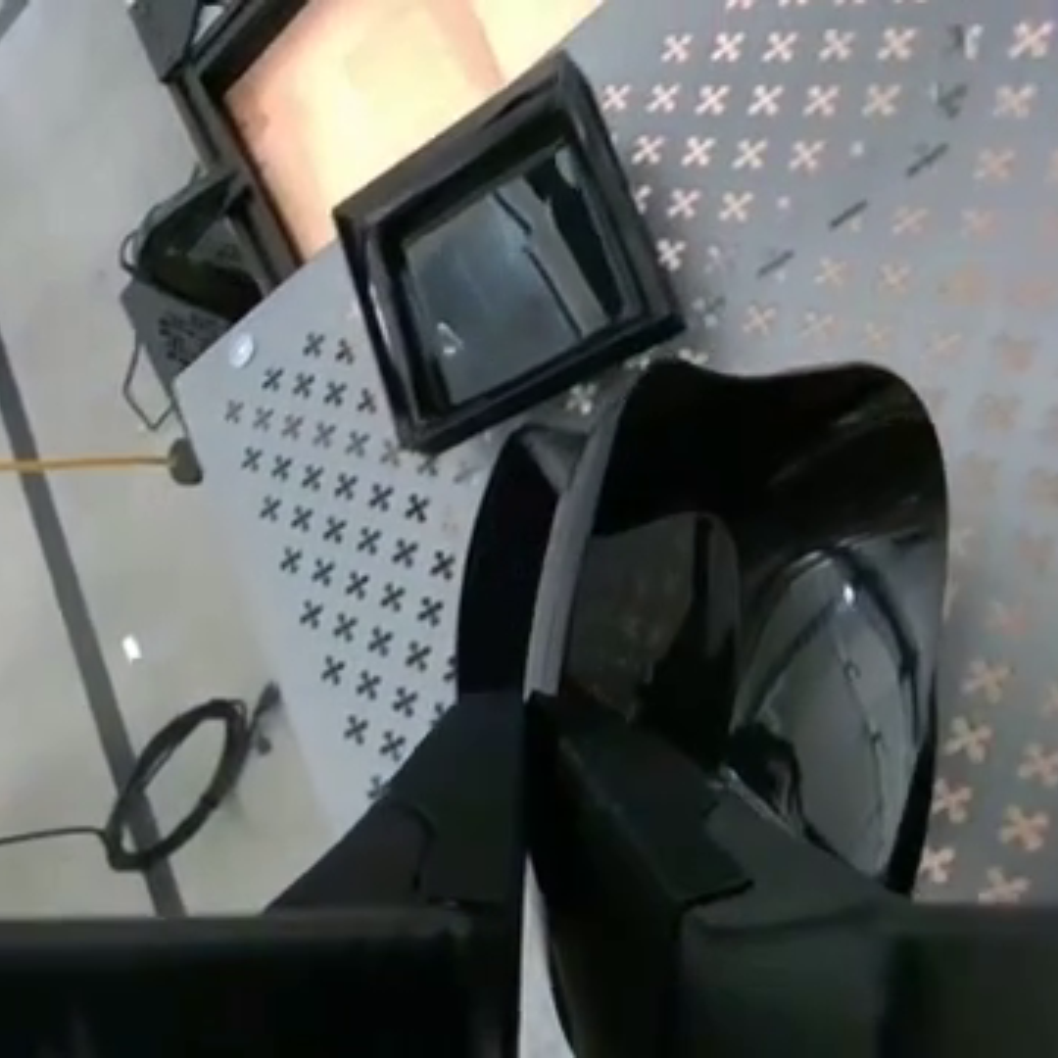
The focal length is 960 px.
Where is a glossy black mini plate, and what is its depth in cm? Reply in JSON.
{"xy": [515, 295], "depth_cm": 20.8}
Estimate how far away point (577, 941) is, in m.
0.082
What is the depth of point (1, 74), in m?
2.133
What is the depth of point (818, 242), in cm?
18.6
